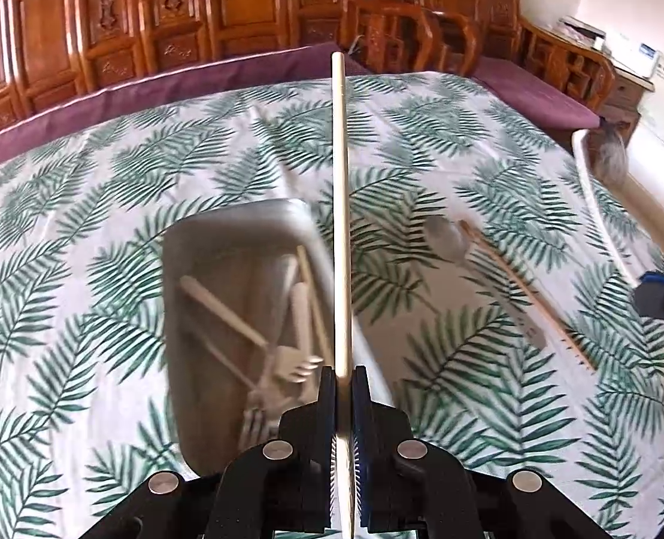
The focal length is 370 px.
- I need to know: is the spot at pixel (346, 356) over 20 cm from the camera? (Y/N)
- N
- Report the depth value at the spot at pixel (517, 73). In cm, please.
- 111.5 cm
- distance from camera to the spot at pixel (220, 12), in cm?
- 94.0 cm
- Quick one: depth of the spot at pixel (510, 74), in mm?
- 1066 mm
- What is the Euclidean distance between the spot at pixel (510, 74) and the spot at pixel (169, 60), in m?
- 1.160 m
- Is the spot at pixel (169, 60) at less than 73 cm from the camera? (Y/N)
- N
